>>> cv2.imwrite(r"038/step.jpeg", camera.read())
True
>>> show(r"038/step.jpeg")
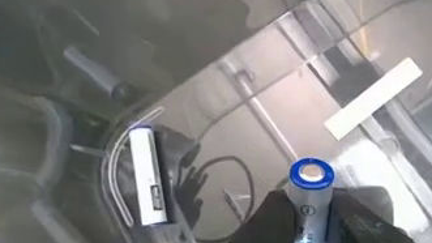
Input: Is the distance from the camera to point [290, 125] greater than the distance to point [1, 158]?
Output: No.
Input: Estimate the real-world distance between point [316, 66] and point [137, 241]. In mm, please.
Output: 115 mm.
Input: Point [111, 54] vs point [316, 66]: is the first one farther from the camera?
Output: Yes.
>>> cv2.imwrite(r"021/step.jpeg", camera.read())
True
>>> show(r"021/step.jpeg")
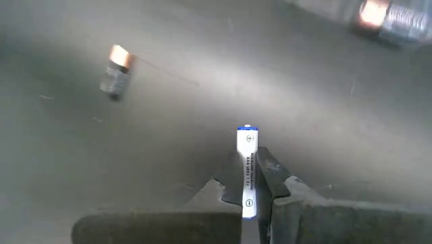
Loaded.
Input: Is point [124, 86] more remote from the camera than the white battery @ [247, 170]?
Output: Yes.
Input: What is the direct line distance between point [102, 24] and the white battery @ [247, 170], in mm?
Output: 192 mm.
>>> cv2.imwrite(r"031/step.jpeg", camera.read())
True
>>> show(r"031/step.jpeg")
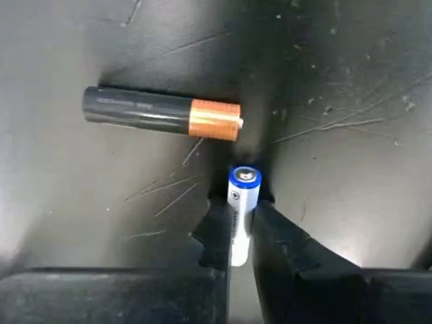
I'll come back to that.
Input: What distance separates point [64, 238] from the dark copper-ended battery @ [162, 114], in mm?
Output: 83 mm.
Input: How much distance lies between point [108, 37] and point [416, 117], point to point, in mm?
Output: 91 mm.
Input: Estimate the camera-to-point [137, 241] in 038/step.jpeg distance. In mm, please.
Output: 196 mm.
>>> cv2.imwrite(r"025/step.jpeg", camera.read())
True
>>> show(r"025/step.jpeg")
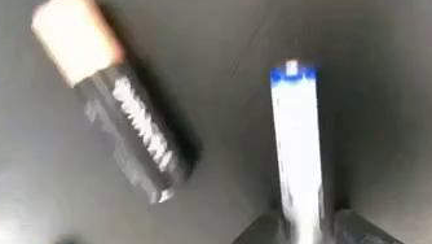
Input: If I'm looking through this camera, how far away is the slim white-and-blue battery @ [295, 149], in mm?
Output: 97 mm.
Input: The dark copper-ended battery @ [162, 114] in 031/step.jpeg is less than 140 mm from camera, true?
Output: Yes.
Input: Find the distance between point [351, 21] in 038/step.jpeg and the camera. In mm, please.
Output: 192 mm.
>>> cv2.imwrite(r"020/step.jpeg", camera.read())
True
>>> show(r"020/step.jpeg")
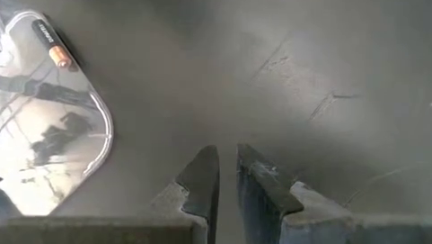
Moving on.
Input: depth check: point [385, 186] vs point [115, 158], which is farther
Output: Point [115, 158].
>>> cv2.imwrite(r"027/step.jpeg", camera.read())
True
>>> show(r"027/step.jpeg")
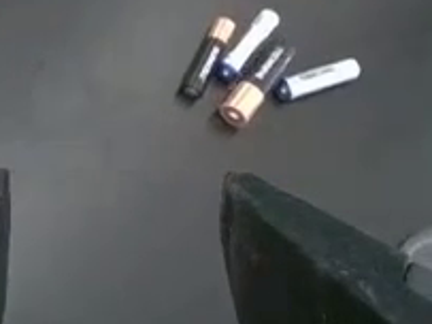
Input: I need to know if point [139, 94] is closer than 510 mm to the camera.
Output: Yes.
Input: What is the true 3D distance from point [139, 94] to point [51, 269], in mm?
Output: 89 mm.
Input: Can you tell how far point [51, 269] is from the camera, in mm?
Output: 278 mm.
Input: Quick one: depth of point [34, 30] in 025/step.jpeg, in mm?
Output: 110 mm.
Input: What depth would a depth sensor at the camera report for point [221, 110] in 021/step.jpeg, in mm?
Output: 183 mm.
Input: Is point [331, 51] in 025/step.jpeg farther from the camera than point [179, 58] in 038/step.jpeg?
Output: No.
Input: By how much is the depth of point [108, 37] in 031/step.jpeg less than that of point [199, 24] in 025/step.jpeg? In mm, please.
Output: 22 mm.
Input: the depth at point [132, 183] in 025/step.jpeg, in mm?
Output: 116 mm.
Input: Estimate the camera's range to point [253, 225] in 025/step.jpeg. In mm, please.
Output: 94 mm.
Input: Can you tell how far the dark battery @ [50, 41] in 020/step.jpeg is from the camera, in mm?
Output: 202 mm.
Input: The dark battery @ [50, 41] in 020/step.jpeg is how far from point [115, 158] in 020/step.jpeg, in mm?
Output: 100 mm.
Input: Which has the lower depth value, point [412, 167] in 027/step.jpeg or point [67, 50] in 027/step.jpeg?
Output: Point [67, 50] in 027/step.jpeg.
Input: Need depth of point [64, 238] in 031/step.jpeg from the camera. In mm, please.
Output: 127 mm.
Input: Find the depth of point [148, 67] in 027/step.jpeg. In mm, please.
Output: 322 mm.
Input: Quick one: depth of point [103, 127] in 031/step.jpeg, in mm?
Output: 94 mm.
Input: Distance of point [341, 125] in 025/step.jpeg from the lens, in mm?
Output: 99 mm.
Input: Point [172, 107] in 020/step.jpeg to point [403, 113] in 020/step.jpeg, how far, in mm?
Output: 122 mm.
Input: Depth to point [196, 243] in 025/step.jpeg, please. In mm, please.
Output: 117 mm.
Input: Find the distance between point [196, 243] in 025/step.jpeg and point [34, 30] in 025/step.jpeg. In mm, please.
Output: 68 mm.
